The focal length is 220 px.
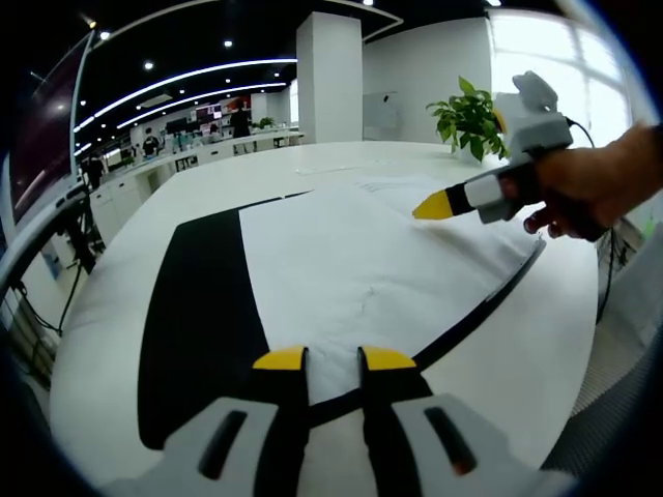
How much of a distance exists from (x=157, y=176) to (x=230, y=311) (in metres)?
3.226

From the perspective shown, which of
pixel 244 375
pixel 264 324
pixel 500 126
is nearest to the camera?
pixel 244 375

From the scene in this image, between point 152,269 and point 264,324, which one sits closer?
point 264,324

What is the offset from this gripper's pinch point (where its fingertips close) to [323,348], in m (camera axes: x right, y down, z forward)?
(-0.010, 0.002, 0.007)

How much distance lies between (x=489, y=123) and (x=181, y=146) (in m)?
5.713

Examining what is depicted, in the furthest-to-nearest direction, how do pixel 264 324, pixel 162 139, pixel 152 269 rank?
pixel 162 139 → pixel 152 269 → pixel 264 324

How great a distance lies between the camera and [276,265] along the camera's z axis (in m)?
0.191

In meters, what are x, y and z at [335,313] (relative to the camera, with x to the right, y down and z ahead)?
(0.001, 0.044, 0.144)

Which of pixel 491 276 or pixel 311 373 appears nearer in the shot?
pixel 311 373

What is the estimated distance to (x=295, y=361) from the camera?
9.3 centimetres

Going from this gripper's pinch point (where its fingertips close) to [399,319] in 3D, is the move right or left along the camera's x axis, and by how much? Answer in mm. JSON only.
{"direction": "right", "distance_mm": 40}

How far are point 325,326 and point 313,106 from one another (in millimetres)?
2867

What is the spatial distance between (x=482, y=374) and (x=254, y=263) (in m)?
0.206

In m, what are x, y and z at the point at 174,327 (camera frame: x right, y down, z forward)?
(-0.125, 0.063, 0.129)

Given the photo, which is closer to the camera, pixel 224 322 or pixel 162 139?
pixel 224 322

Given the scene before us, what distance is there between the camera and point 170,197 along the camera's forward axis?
17.08 inches

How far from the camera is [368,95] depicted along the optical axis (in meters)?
2.943

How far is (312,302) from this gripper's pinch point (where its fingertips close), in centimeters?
4.6

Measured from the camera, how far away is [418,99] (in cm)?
232.5

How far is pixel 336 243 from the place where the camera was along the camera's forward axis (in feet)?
0.702

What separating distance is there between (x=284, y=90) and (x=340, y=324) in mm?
7413

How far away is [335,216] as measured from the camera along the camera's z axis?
26.4cm

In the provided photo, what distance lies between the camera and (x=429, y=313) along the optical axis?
136mm

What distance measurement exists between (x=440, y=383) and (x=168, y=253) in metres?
0.306

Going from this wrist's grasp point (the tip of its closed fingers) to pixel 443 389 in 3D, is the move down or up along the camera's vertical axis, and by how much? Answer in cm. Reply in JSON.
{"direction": "down", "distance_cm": 2.3}

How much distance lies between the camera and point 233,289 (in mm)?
168

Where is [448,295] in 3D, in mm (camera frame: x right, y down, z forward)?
(86, 36, 146)
